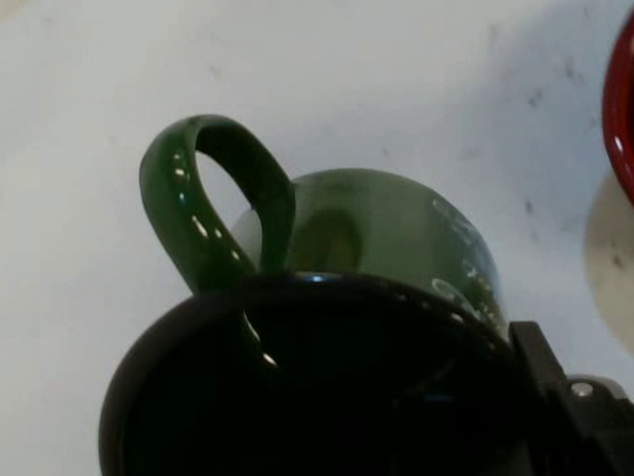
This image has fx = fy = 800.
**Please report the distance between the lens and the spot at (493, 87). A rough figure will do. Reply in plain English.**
The camera is separated from the spot at (493, 87) by 0.31 m.

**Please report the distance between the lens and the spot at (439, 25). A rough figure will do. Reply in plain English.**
The camera is separated from the spot at (439, 25) by 0.32 m.

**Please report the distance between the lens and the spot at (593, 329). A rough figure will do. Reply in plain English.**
The camera is separated from the spot at (593, 329) by 0.28 m.

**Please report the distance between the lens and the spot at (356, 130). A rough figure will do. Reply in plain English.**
The camera is separated from the spot at (356, 130) by 0.33 m.

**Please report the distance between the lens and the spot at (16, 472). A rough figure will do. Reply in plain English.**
The camera is separated from the spot at (16, 472) by 0.37 m.

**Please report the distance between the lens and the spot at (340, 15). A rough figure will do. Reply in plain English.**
The camera is separated from the spot at (340, 15) by 0.34 m.

